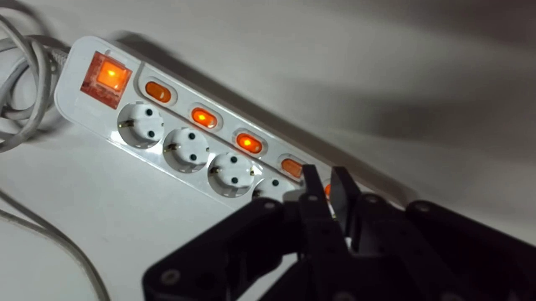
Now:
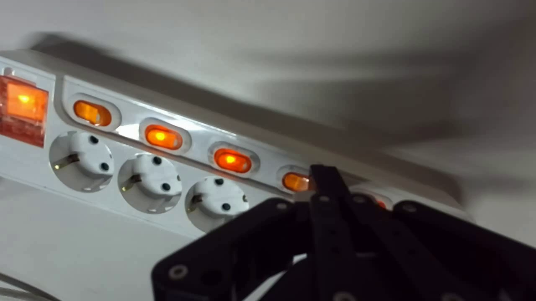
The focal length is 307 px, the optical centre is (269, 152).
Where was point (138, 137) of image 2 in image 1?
[186, 114]
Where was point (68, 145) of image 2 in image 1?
[128, 113]
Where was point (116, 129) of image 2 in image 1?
[172, 106]
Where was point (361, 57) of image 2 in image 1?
[349, 91]
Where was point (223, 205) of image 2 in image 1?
[233, 179]
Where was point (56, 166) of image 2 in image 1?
[119, 125]
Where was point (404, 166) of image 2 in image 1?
[368, 174]
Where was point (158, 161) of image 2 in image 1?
[192, 137]
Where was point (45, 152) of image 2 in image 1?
[116, 113]
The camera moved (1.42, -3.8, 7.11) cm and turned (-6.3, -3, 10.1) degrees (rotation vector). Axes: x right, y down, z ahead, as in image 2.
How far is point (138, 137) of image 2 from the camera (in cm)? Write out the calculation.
Match in image 1: (186, 114)
Lens distortion: small
Corrected for the turn = (186, 114) rotated by (6.3, 3, -10.1) degrees = (193, 94)
Shift in x = 193 - 138 = 55 px
Pixels from centre = 193 - 269 = -76 px
Depth = (focal length * move right - pixels from centre * move ahead) / shift = (307 * 1.42 - (-76) * 7.11) / 55 = (435.94 - (-540.36)) / 55 = 976.3 / 55 = 17.8 cm
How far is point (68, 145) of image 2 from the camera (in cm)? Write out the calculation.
Match in image 1: (128, 113)
Lens distortion: small
Corrected for the turn = (128, 113) rotated by (6.3, 3, -10.1) degrees = (137, 104)
Shift in x = 137 - 68 = 69 px
Pixels from centre = 137 - 269 = -132 px
Depth = (focal length * move right - pixels from centre * move ahead) / shift = (307 * 1.42 - (-132) * 7.11) / 69 = (435.94 - (-938.52)) / 69 = 1374.46 / 69 = 19.9 cm
